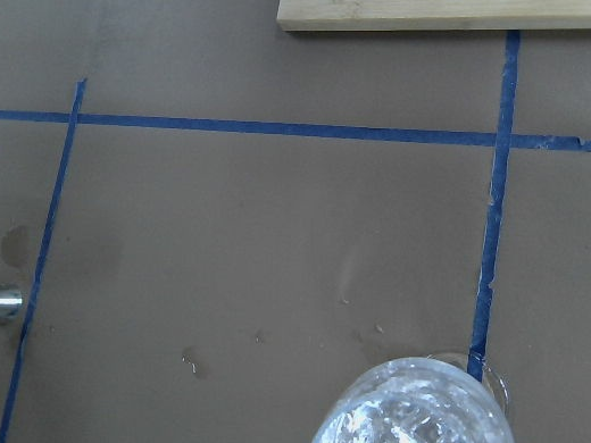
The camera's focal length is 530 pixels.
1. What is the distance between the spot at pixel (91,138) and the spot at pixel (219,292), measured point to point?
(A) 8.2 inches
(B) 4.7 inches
A
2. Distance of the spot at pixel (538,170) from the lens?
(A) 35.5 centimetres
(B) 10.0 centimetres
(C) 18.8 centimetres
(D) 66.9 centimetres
A
